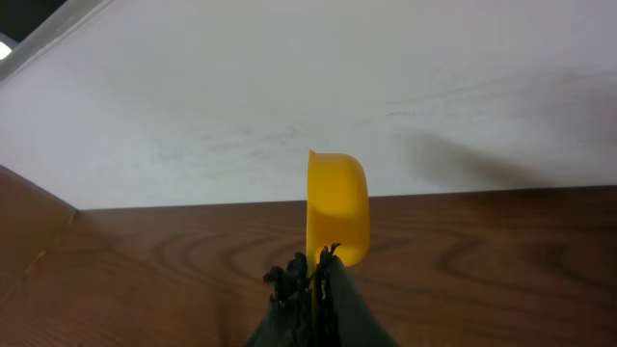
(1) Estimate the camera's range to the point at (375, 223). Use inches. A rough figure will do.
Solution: 17 in
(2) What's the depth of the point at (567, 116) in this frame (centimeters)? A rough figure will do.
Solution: 27 cm
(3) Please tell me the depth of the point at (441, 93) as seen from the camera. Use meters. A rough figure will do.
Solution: 0.29 m
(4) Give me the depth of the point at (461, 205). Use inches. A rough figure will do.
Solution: 15 in
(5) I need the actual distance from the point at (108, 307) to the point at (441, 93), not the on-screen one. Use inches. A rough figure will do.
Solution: 26 in
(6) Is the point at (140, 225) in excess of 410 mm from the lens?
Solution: yes
